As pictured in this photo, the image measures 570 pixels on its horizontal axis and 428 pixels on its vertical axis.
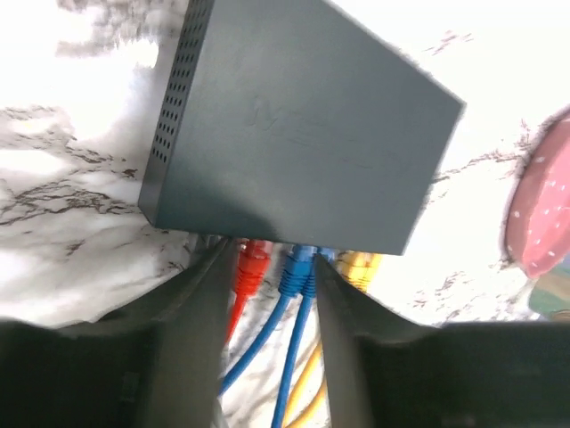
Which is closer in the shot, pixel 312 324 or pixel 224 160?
pixel 224 160

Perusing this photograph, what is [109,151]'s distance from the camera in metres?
0.130

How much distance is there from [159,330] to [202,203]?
6.9 centimetres

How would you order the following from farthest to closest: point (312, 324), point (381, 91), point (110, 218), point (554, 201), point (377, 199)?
point (554, 201) → point (312, 324) → point (377, 199) → point (381, 91) → point (110, 218)

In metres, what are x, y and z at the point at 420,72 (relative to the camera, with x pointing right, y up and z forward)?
(0.066, 0.071, 0.170)

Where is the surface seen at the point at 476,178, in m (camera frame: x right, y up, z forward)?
(0.159, 0.033, 0.290)

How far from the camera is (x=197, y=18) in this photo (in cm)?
11.7

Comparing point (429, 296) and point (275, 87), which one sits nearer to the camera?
point (275, 87)

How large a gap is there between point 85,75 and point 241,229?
0.078m

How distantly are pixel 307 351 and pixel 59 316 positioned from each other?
6.18 inches

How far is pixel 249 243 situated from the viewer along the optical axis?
6.51 inches

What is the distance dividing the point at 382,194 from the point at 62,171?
0.146 m

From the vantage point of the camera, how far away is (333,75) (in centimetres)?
14.3

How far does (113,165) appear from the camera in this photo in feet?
0.435

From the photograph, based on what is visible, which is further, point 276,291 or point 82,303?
point 276,291

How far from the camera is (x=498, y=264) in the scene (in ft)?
1.253

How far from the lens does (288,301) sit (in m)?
0.193

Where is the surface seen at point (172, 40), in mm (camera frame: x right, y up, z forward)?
(-43, 66, 129)

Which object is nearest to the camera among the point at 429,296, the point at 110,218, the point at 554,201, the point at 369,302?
the point at 369,302

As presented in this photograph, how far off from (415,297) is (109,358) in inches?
11.49

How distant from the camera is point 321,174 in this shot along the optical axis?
15.8 centimetres

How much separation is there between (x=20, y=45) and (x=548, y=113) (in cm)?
39.2

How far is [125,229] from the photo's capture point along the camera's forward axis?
0.143 m
